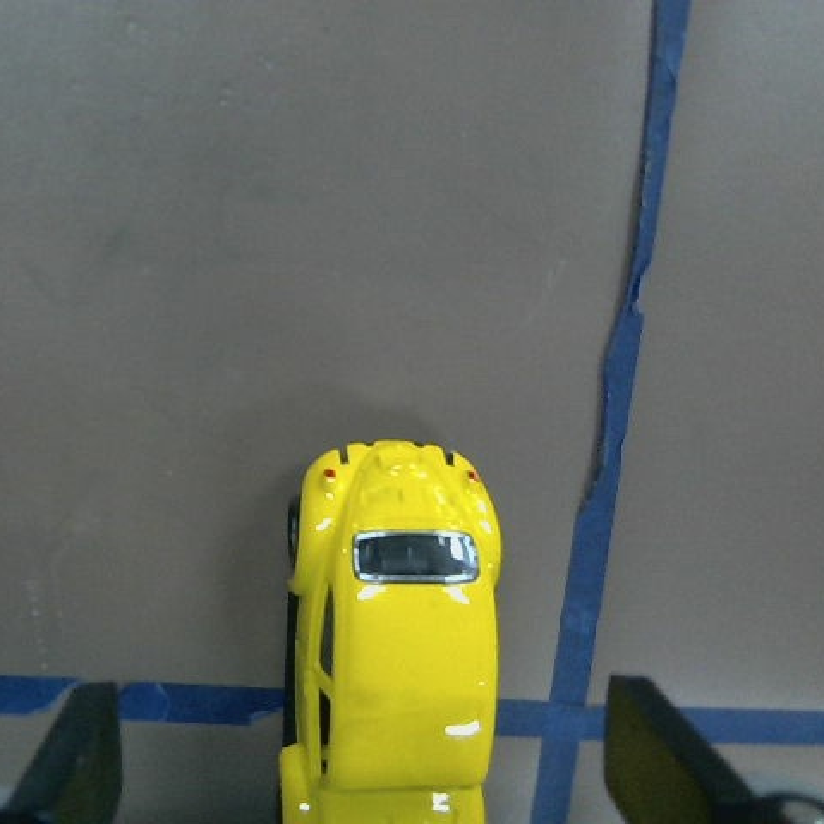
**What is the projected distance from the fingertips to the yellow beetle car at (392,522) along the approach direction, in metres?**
0.010 metres.

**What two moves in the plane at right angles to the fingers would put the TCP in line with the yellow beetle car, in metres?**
0.007 metres to the right, 0.035 metres up.

